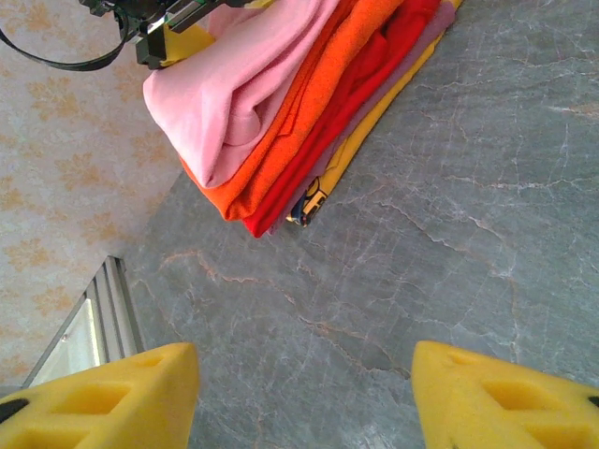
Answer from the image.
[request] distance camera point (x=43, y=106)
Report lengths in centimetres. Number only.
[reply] 42.3
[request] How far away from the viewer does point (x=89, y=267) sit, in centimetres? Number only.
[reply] 55.4
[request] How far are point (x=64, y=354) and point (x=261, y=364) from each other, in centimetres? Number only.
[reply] 41.7
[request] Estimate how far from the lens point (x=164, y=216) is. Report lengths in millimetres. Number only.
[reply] 487
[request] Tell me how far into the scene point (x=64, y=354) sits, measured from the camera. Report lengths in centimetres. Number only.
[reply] 53.8
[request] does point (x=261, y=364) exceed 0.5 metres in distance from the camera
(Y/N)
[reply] N
